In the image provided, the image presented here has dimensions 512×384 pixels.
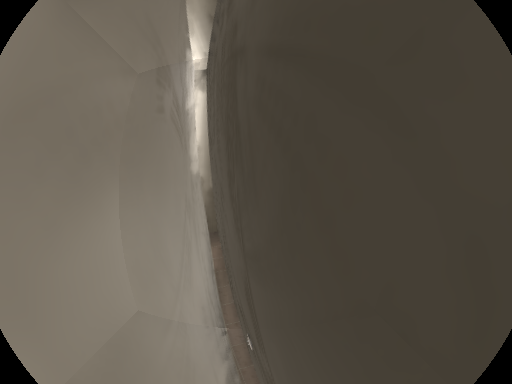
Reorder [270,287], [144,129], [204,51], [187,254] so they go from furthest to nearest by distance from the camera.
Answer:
1. [204,51]
2. [187,254]
3. [144,129]
4. [270,287]

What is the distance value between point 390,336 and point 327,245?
6.0cm

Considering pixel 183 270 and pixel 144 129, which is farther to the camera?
pixel 183 270

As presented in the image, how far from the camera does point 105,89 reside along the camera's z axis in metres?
0.106

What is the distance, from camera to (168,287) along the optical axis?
25.1cm

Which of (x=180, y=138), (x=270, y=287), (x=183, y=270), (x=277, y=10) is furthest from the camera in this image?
(x=180, y=138)

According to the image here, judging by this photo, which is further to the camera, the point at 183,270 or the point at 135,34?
the point at 183,270

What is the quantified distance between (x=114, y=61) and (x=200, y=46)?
1.499m

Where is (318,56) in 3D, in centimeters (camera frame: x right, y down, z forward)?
(3.2, -6.9, 6.7)

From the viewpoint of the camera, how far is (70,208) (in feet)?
0.229

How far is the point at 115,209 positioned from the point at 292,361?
0.903ft

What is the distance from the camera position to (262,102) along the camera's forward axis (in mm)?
153

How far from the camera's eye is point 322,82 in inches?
2.78

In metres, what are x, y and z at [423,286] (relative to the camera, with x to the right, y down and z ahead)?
(0.054, 0.031, 0.032)

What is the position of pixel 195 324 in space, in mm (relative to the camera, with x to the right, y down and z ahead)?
(-159, 348, 348)

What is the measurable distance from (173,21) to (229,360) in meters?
1.736

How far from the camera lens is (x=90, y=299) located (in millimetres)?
66

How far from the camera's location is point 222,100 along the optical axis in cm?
44.0

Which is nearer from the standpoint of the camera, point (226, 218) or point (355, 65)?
point (355, 65)

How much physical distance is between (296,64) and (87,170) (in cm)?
17.2

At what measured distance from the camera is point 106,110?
0.116 meters

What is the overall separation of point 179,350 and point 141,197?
256 mm

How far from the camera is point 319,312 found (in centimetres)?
9.5
